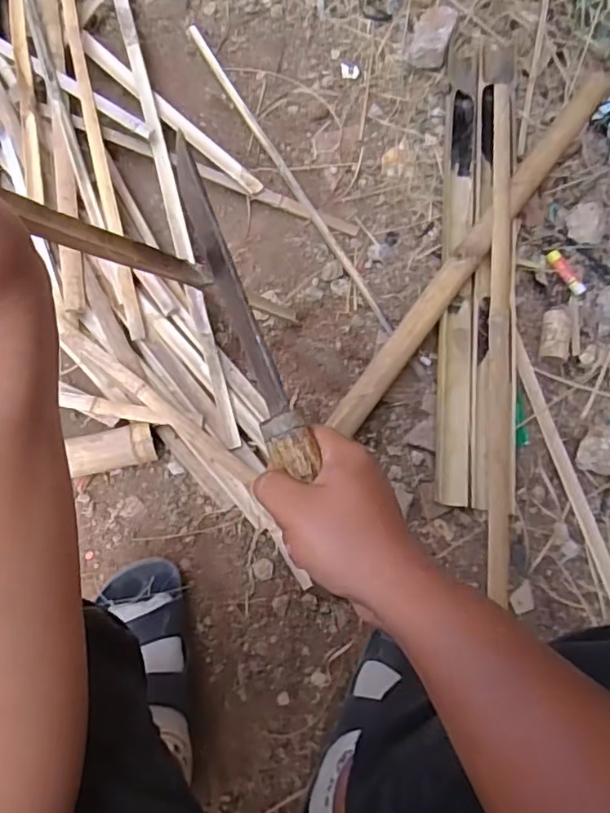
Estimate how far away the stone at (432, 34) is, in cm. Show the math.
Edge pixels: (441, 5), (421, 69)
True size ≈ 10.9 cm
Size in pixels = sqrt((441 - 421)^2 + (69 - 5)^2) = 67 px
Focal length ≈ 590 px
Depth = focal length * true size / size in pixels = 590 * 10.9 / 67 = 96.0 cm
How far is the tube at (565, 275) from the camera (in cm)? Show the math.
Edge pixels: (548, 251), (584, 293)
True size ≈ 8.0 cm
Size in pixels = sqrt((584 - 548)^2 + (293 - 251)^2) = 55 px
Depth = focal length * true size / size in pixels = 590 * 8.0 / 55 = 85.8 cm
